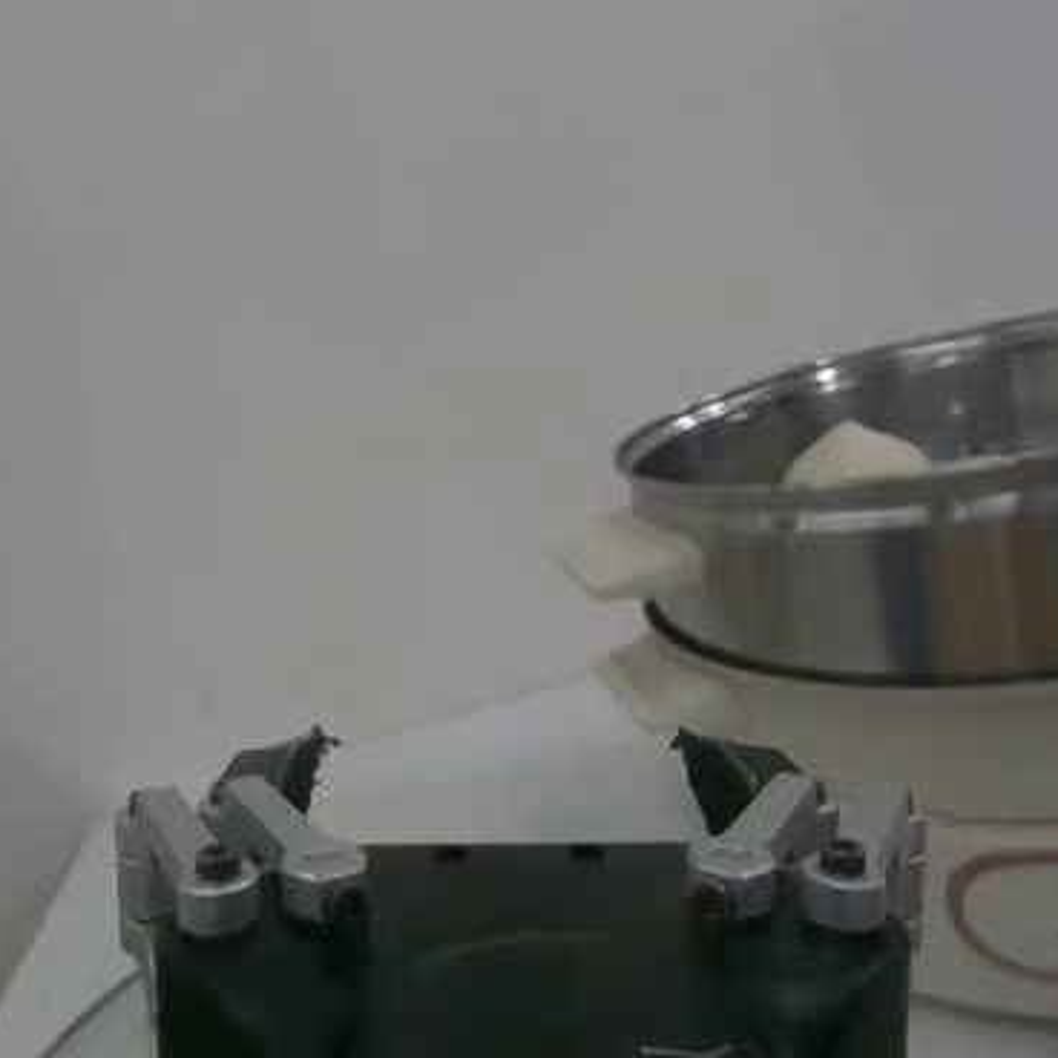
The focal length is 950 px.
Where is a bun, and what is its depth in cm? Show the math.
Position in the image: (849, 449)
Endpoints: (794, 460), (911, 443)
Apparent span = sqrt((911 - 794)^2 + (460 - 443)^2) = 118 px
Physical span: about 5.5 cm
Depth = focal length * physical span / apparent span = 950 * 5.5 / 118 = 44.3 cm
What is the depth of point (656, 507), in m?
0.354
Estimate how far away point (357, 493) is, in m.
0.708
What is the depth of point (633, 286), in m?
0.692
